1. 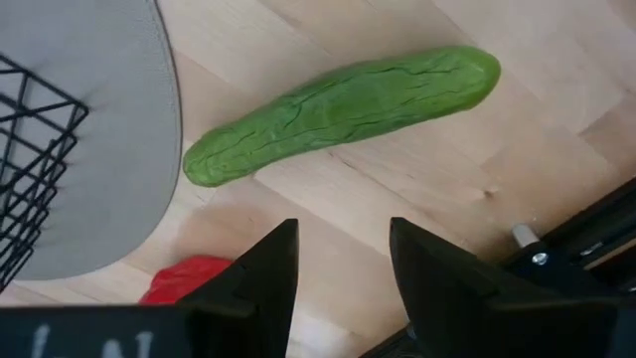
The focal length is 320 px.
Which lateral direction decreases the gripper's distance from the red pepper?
Left.

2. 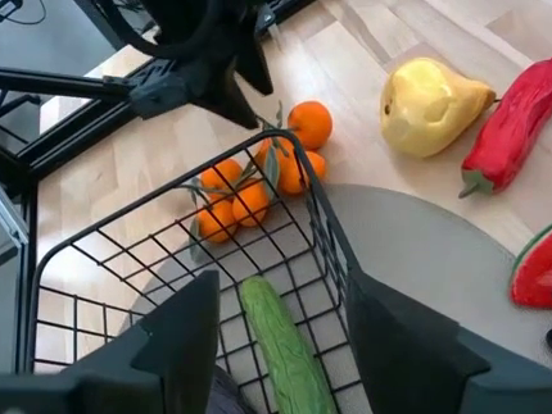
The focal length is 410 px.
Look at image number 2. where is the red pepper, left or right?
Right.

